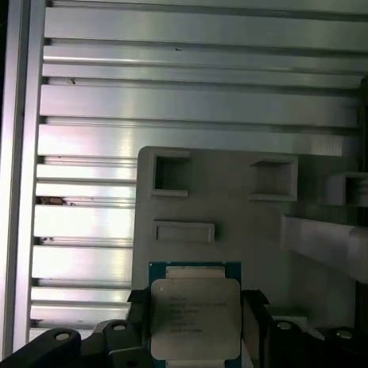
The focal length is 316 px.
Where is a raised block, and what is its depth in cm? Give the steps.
Location: (185, 230)
Edge pixels: (155, 230), (214, 232)
Apparent size = √((214 - 155)² + (232 - 230)²) = 59 px
Actual size ≈ 5.5 cm
Distance = focal length × actual size / apparent size = 316 × 5.5 / 59 = 29.5 cm
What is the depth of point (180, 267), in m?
0.148
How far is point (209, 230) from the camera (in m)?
0.291
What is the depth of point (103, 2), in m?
0.317
